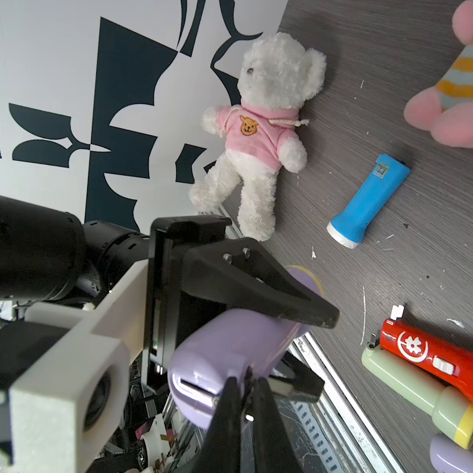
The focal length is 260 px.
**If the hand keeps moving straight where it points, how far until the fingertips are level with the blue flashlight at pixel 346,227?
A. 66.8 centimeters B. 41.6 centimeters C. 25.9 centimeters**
C.

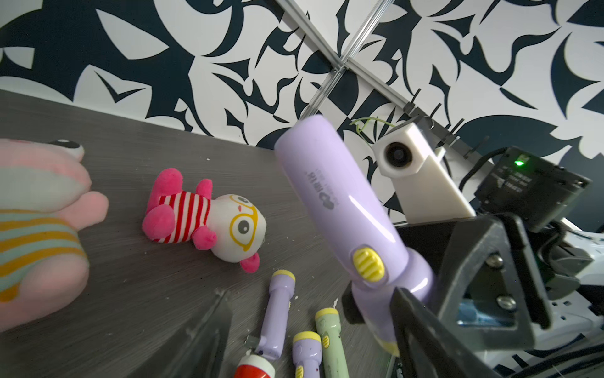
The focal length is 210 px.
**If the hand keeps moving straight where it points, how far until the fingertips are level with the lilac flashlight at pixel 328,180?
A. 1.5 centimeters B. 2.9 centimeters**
B.

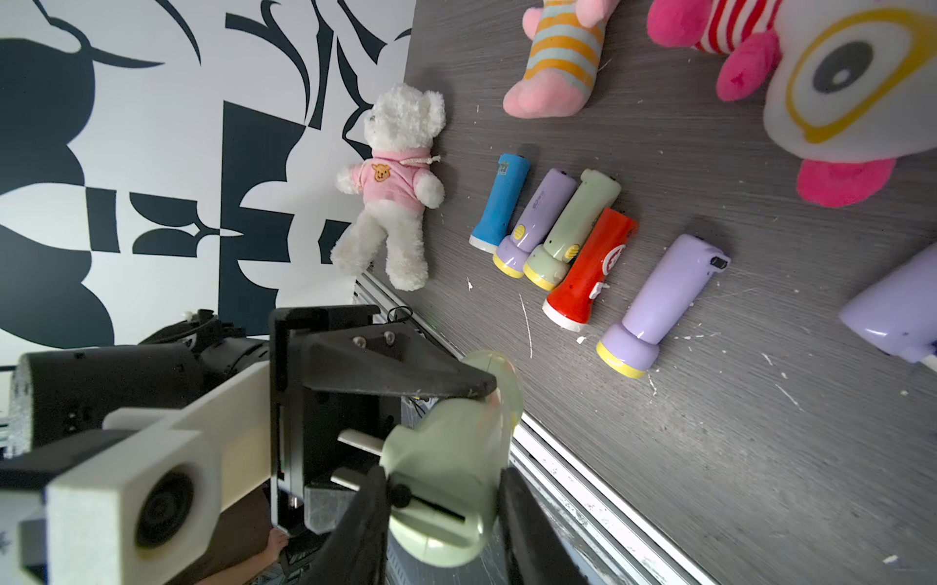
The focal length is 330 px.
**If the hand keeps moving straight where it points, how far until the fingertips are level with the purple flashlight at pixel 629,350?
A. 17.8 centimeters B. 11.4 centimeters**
A.

